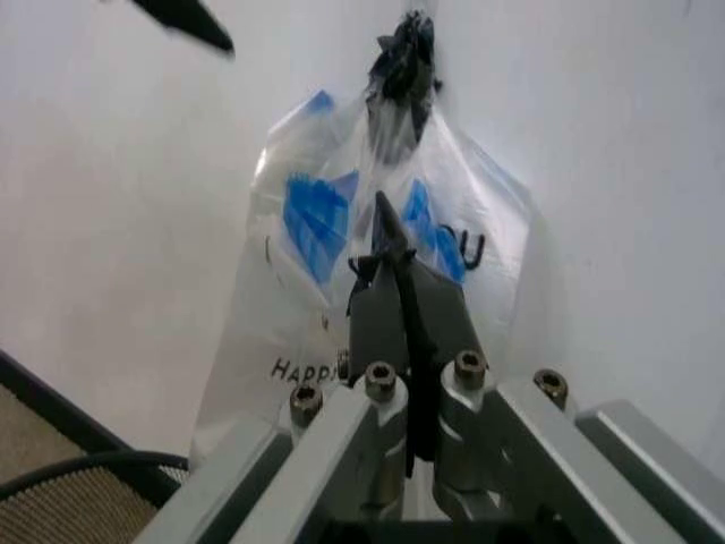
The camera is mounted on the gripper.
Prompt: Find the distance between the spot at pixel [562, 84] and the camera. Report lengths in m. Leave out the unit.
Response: 0.392

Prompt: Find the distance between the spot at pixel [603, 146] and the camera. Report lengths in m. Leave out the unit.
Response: 0.384

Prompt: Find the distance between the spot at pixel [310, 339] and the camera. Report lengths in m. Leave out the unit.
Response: 0.464

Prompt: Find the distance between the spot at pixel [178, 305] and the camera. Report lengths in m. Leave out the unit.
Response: 0.581

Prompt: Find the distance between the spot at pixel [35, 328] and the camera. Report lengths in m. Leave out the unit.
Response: 0.703

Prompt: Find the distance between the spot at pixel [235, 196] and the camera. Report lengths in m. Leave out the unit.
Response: 0.534

